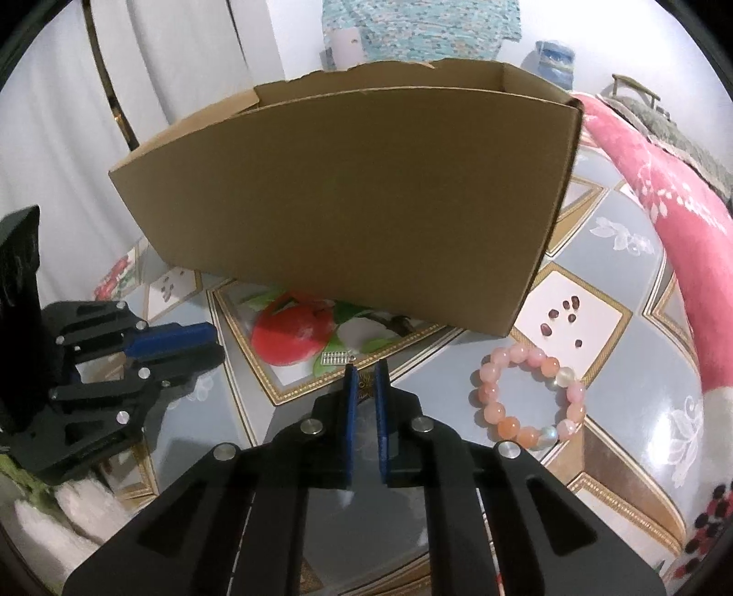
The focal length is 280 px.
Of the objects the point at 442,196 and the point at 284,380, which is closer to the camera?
the point at 442,196

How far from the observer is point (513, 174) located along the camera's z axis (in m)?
0.067

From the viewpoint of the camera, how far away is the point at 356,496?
9.8 cm

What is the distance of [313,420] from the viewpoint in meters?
0.082

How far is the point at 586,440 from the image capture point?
0.086 metres

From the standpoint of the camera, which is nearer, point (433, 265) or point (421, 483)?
point (421, 483)

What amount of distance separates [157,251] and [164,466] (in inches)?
7.81

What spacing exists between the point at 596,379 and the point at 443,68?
10.96 inches

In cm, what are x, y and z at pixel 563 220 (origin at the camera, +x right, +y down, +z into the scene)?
(15.9, -6.5, 17.5)

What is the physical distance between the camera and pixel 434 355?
135 mm

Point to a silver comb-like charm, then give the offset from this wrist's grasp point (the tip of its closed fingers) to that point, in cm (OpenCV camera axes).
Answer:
(338, 359), offset (-1.4, -0.8, 1.3)

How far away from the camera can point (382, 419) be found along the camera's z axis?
3.28 inches

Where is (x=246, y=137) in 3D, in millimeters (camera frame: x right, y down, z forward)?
(-43, -62, 85)

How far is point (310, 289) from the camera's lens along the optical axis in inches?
6.50

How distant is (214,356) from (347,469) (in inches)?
4.48

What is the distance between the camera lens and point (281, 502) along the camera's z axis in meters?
0.050

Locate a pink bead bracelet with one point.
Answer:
(532, 397)

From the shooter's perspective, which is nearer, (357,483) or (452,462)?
(452,462)

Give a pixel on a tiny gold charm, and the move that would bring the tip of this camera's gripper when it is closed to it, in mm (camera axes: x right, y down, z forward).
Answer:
(365,379), offset (0, 0, 3)

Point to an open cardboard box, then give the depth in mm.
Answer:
(348,206), 101 mm

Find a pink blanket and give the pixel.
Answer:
[664, 206]

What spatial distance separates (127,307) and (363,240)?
159mm
